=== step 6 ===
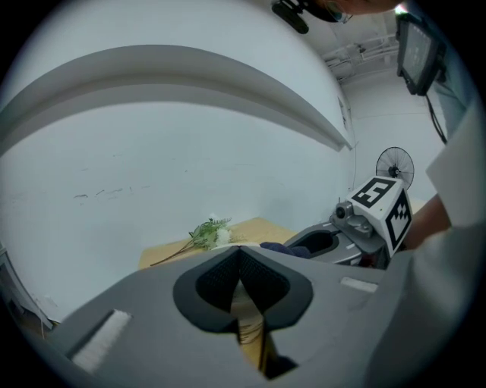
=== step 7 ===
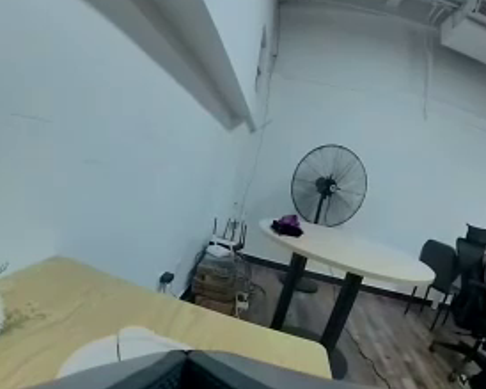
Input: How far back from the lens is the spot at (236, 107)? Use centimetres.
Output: About 195 centimeters.
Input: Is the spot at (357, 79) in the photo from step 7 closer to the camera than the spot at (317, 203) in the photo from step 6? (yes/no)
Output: No.
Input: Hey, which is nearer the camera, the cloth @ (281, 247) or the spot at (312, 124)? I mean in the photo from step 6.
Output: The cloth @ (281, 247).
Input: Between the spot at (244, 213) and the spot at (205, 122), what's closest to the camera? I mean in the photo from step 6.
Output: The spot at (205, 122).
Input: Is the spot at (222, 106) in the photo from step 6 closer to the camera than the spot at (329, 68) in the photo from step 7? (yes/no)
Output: Yes.
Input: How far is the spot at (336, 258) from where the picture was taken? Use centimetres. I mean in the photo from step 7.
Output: About 107 centimeters.
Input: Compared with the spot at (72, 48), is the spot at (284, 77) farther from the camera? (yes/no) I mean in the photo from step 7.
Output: Yes.
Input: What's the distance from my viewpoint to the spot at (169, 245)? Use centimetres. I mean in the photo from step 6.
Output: About 41 centimeters.
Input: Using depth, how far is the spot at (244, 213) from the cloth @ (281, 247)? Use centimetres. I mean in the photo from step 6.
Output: About 49 centimeters.
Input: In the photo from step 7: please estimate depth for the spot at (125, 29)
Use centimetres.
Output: About 61 centimeters.
